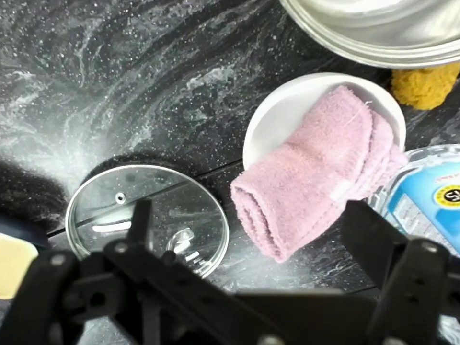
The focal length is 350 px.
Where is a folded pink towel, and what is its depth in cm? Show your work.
Position in the image: (302, 177)
Edge pixels: (243, 227), (383, 117)
Apparent size = √((383 − 243)² + (227 − 117)²) = 178 px
Actual size ≈ 13.3 cm
Depth = focal length × actual size ÷ apparent size = 350 × 13.3 ÷ 178 = 26.2 cm
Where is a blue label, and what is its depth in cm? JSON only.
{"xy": [445, 205], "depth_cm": 25.6}
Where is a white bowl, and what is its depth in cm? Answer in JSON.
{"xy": [274, 119], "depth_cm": 28.9}
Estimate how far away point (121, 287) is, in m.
0.11
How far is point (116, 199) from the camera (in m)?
0.36
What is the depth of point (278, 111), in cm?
28.5
